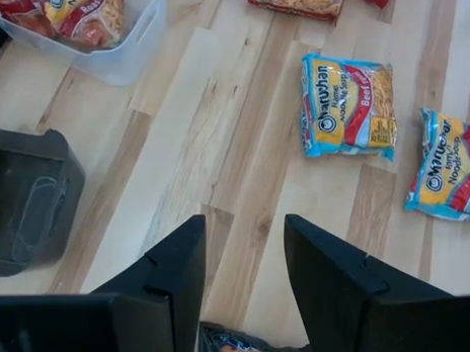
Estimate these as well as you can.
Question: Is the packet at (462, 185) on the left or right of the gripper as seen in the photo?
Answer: right

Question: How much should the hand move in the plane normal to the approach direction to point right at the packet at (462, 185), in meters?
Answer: 0.278 meters right and 0.088 meters down

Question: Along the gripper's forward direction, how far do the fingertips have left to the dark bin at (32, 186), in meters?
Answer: 0.253 meters

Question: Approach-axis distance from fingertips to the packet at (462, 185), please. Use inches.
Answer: 10.1 inches

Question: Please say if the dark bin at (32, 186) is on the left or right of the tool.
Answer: left

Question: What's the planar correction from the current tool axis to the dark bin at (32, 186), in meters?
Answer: 0.222 meters left and 0.089 meters down

